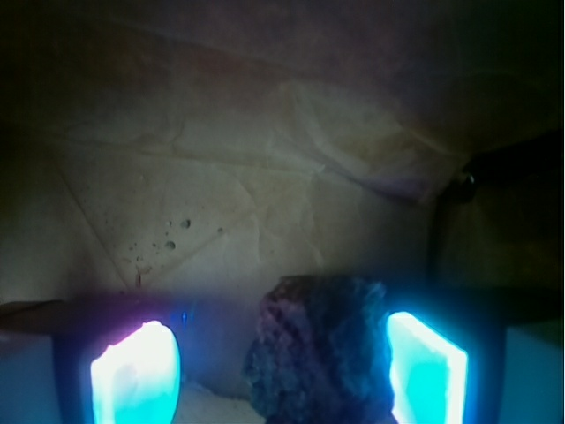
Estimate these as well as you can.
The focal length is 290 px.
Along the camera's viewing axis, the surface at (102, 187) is 7cm out.
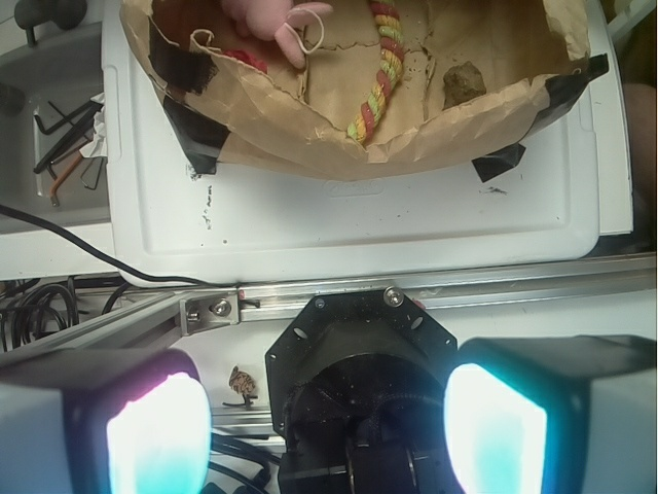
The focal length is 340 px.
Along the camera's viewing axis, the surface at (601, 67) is 15cm out.
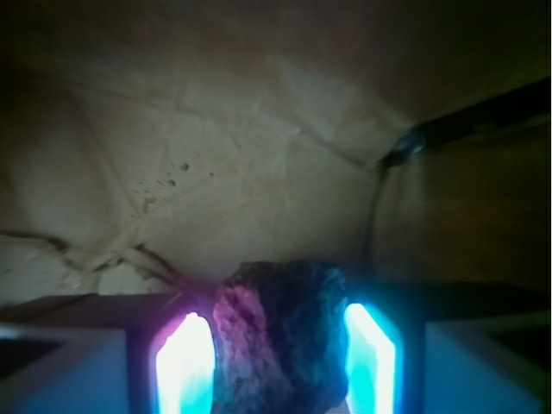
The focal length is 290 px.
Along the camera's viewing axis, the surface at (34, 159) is 8cm out.
